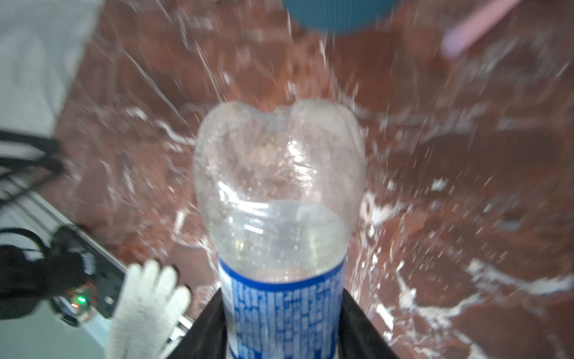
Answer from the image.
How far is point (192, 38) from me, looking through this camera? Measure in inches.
14.1 inches.
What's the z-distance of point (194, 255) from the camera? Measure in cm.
31.6 centimetres.
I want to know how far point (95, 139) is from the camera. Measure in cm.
40.2 centimetres.
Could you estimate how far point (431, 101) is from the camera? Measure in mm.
248 millimetres.
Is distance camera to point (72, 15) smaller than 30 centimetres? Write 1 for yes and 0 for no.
0
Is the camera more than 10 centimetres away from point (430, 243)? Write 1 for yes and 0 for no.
1
